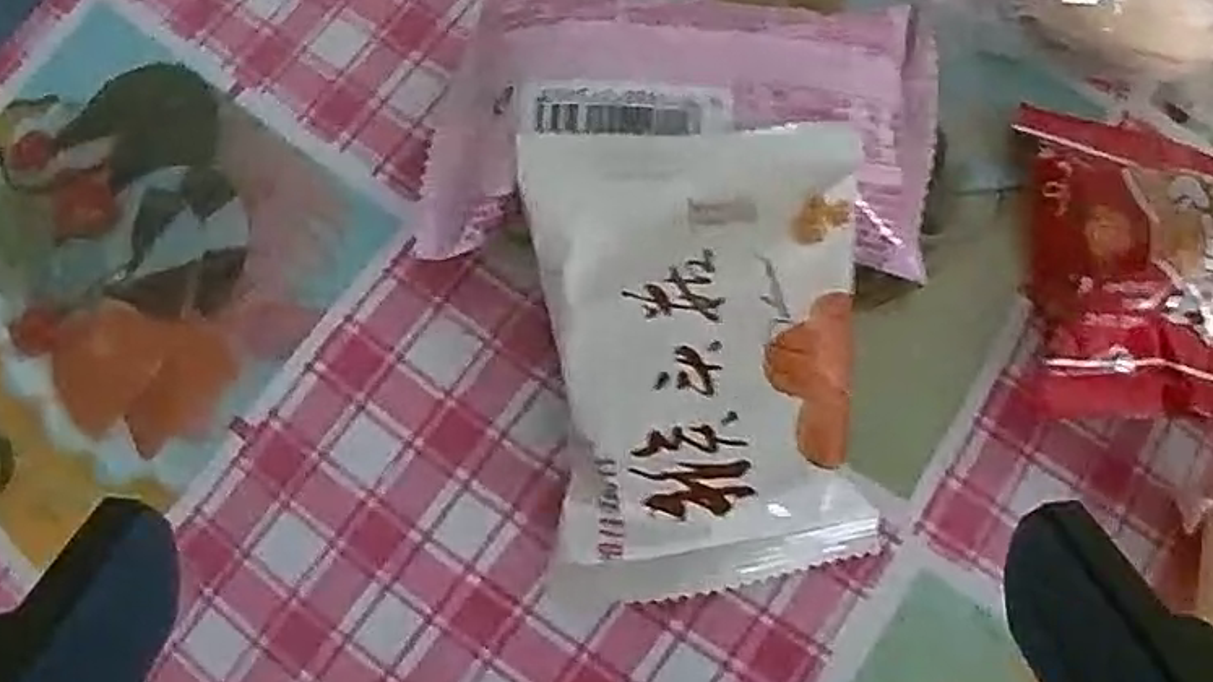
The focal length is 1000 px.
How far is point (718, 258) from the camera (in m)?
0.18
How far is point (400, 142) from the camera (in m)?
0.22
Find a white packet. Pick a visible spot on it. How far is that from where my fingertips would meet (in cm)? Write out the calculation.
Where the fingertips would meet: pixel (582, 484), depth: about 13.1 cm
White packet: pixel (692, 257), depth: about 17.6 cm
Forward = object depth - fingertip depth = 17.6 - 13.1 = 4.5 cm
Right of the fingertips: about 1.9 cm
Down from the fingertips: about -2.9 cm
Distance = sqrt(forward^2 + right^2 + down^2) = sqrt(4.5^2 + 1.9^2 + (-2.9)^2) = 5.7 cm
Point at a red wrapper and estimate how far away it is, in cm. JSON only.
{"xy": [1161, 257], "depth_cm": 16.6}
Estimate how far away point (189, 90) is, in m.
0.23
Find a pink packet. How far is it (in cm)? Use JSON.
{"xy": [557, 59], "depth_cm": 18.8}
